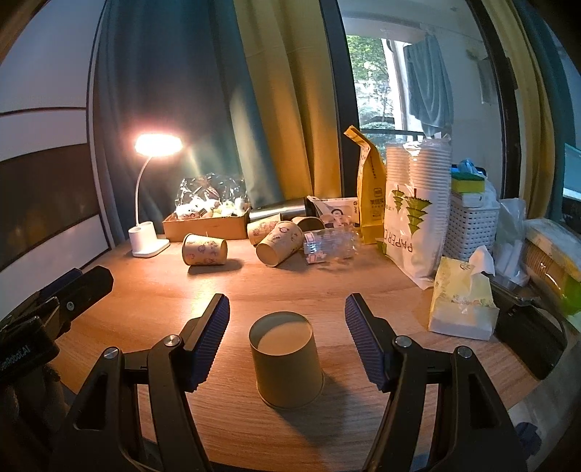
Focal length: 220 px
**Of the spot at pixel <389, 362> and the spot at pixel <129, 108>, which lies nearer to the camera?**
the spot at pixel <389, 362>

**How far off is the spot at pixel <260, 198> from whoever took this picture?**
~0.62 m

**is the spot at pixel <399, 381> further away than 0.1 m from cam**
nope

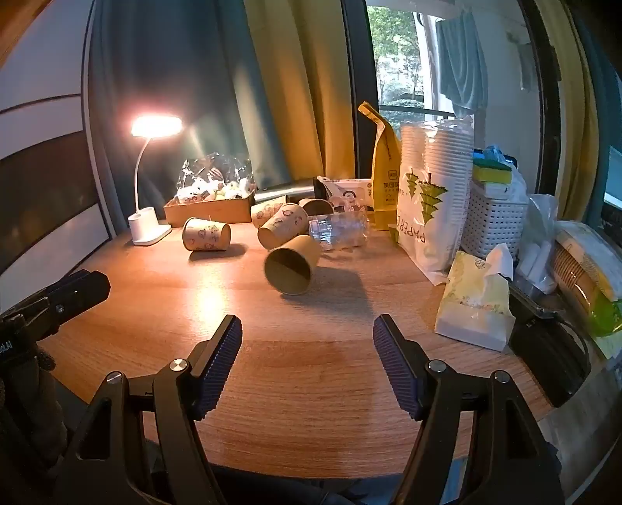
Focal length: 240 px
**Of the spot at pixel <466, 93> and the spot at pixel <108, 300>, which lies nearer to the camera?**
the spot at pixel <108, 300>

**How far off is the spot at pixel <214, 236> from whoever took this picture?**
~0.43 m

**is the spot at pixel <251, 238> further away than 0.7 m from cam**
nope

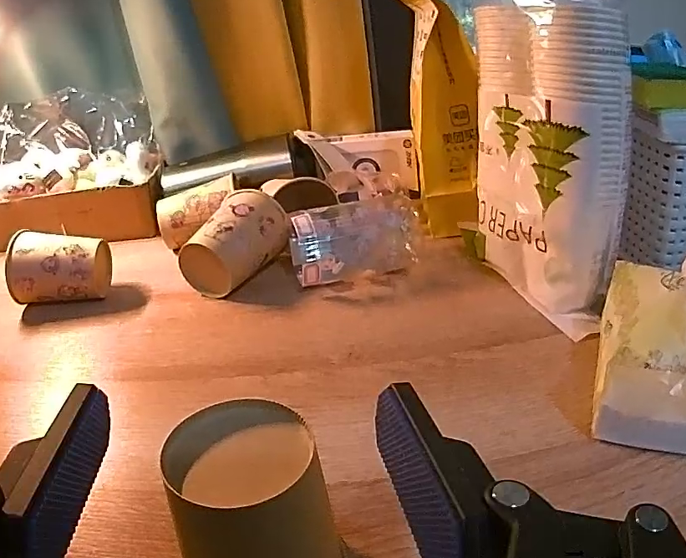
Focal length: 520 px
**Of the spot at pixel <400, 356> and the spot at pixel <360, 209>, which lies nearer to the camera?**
the spot at pixel <400, 356>

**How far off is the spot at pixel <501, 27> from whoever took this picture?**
~0.34 m

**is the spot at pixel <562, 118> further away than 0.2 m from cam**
yep

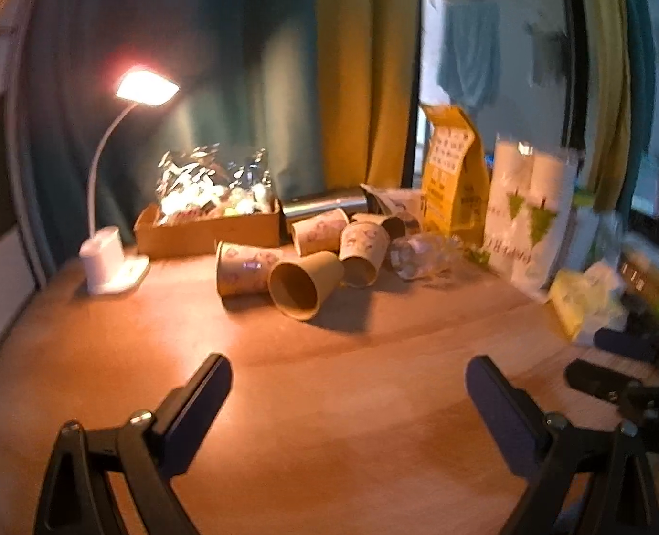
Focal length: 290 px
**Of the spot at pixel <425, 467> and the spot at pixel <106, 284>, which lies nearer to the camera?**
the spot at pixel <425, 467>

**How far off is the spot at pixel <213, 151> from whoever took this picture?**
~0.48 m

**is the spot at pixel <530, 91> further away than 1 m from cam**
yep

